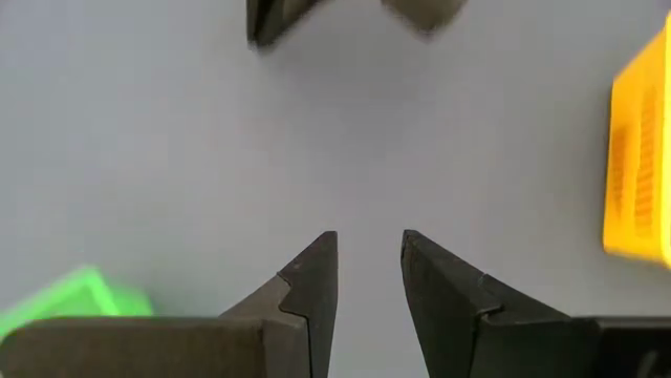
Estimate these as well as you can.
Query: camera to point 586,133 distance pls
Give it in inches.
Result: It's roughly 9.6 inches from the lens.
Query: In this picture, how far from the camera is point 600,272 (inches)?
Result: Its depth is about 8.9 inches.
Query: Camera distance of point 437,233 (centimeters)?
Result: Depth: 23.0 centimeters.
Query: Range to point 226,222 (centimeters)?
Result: Around 23.0 centimeters.
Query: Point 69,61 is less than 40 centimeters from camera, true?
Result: yes
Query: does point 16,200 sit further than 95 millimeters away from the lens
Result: yes
